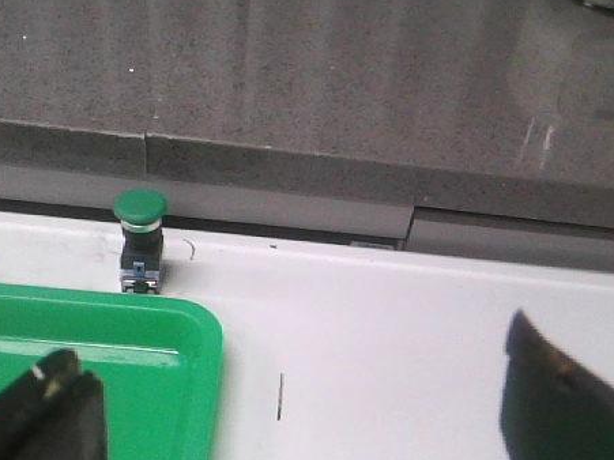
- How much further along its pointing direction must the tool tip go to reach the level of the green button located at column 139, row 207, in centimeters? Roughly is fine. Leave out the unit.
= 35
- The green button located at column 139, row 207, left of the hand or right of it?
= left
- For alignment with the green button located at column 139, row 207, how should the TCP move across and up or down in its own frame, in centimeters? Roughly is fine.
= 11 to the left / 10 down
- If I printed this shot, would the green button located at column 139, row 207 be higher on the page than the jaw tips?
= yes
